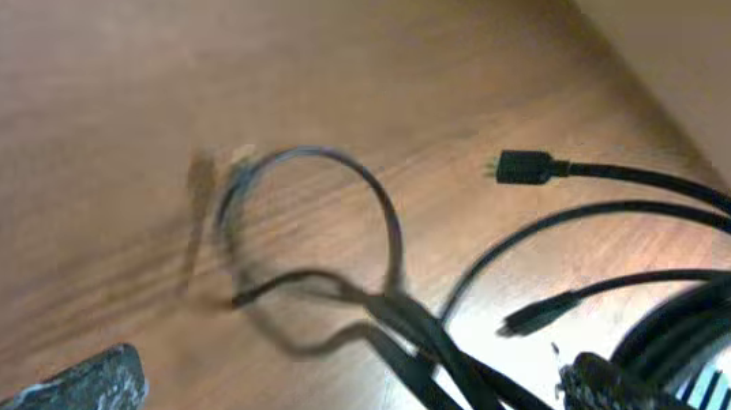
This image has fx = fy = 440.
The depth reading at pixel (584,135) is 58.6 centimeters.
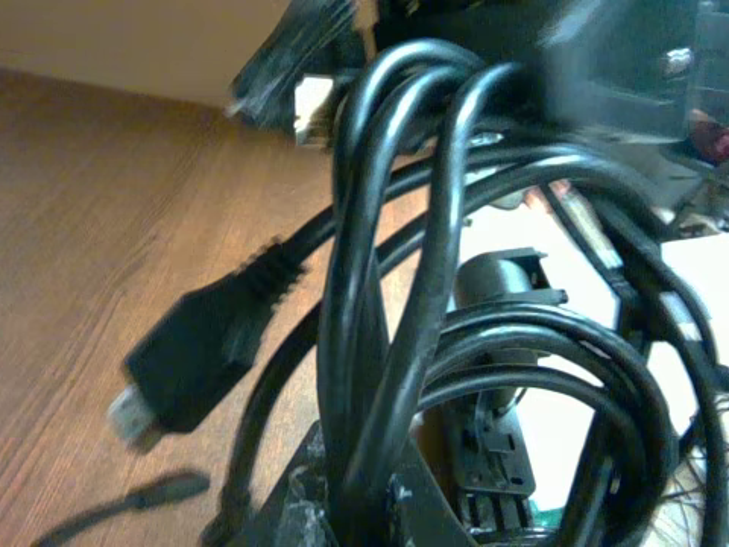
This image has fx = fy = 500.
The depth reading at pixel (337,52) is 18.7 centimeters.
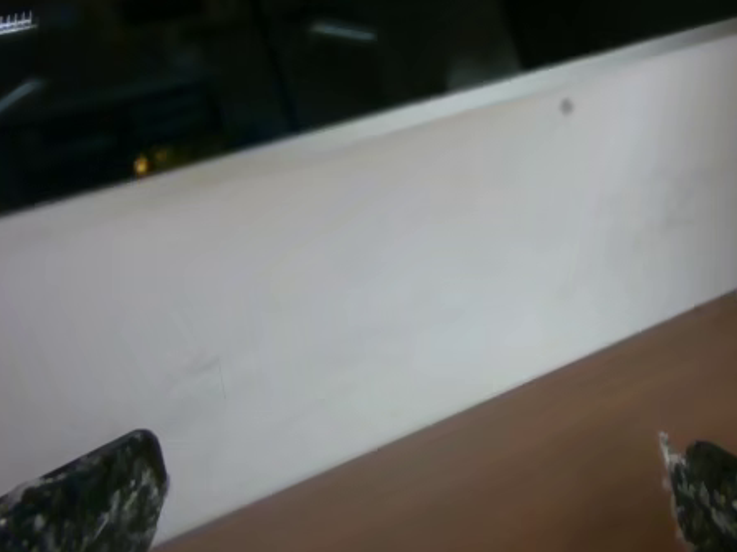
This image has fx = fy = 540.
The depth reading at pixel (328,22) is 76.4 centimeters.
